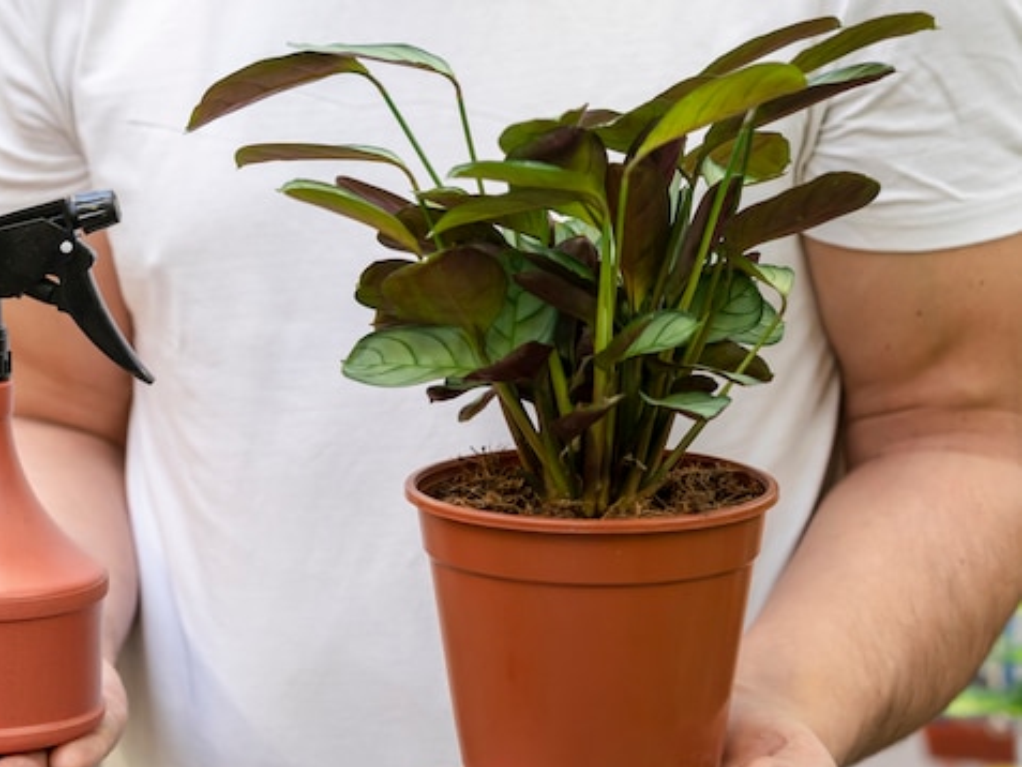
The black spray nozzle at (11,275) to the potted plant at (588,393), how far? Measure in centimeters.
Answer: Roughly 21 cm
